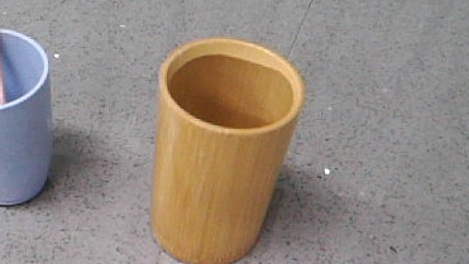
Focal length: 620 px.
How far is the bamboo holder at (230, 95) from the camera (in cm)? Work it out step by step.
Actual size ≈ 7.5 cm
Edge pixels: (156, 148), (285, 156)
Size in the image = √((285 - 156)² + (156 - 148)²) = 129 px
Depth = focal length × actual size / size in the image = 620 × 7.5 / 129 = 36.0 cm
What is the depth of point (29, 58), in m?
0.410
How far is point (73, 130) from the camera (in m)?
0.503
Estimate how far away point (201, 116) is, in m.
0.410
